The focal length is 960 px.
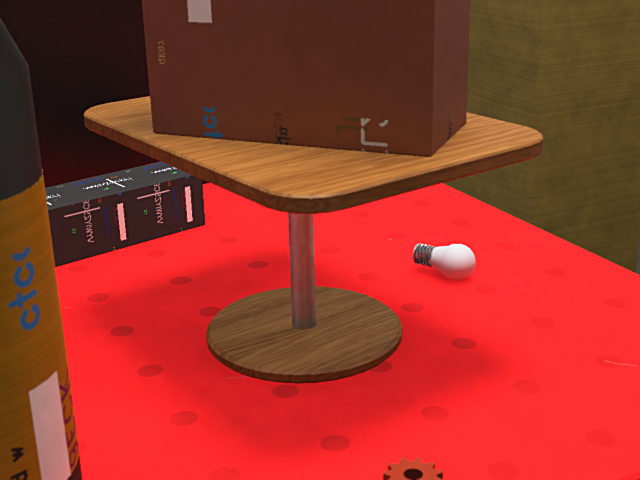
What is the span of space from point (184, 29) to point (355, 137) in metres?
0.096

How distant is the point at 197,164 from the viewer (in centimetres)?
42.7

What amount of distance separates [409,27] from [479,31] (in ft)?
6.519

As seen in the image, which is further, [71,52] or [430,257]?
[71,52]

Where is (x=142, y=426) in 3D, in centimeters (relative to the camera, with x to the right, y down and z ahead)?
(-8.4, 8.9, 45.4)

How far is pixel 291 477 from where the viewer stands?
41.3cm

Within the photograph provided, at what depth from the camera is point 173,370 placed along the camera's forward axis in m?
0.505

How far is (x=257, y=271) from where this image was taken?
630 millimetres

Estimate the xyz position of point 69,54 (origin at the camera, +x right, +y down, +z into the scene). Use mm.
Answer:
(-189, -140, 722)

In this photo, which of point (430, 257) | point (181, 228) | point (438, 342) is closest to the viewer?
point (438, 342)

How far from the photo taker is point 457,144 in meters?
0.444

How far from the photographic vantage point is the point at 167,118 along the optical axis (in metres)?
0.469

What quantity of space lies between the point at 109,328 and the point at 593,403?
0.891 ft

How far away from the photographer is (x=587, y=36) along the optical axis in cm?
217.8

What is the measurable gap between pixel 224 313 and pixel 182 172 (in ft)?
0.593

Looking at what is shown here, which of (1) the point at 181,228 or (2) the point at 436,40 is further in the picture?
(1) the point at 181,228

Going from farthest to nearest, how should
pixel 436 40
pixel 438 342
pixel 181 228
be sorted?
pixel 181 228
pixel 438 342
pixel 436 40

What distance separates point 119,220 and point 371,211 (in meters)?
0.193

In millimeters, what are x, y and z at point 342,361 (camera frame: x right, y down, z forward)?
(12, 63, 493)

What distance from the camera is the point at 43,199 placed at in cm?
32.2

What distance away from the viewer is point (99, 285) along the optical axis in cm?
61.4

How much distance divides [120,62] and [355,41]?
14.34 inches
